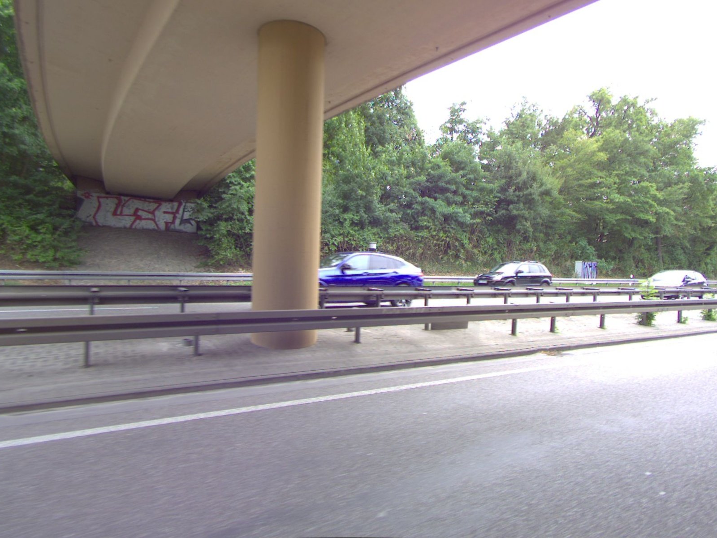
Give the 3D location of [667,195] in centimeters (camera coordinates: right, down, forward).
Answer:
(2886, -659, 4174)

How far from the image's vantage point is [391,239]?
29.7 meters

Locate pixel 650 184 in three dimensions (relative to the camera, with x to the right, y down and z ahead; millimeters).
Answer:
(27237, -7610, 41609)

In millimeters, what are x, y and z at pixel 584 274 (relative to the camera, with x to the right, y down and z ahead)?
(19178, 427, 37759)

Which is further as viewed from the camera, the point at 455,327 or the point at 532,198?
the point at 532,198

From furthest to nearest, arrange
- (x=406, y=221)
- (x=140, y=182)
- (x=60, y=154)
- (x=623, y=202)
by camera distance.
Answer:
1. (x=623, y=202)
2. (x=406, y=221)
3. (x=140, y=182)
4. (x=60, y=154)

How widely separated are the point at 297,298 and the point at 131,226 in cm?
2137

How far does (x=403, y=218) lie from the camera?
30.4 meters

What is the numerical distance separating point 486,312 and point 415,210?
2237 cm

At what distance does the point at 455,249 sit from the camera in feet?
109

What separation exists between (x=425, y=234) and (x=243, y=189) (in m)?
13.1

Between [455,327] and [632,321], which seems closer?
[455,327]

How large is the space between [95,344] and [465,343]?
20.2 ft

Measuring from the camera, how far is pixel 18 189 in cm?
2012

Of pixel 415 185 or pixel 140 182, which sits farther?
pixel 415 185

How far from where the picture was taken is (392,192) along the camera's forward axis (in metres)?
29.9

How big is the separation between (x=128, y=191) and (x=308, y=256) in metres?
22.6

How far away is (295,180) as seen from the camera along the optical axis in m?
6.80

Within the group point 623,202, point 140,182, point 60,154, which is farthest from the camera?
point 623,202

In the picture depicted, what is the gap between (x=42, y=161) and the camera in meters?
23.4

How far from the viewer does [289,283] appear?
690 centimetres

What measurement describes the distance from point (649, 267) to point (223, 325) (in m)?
51.6

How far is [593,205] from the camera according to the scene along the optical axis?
1482 inches
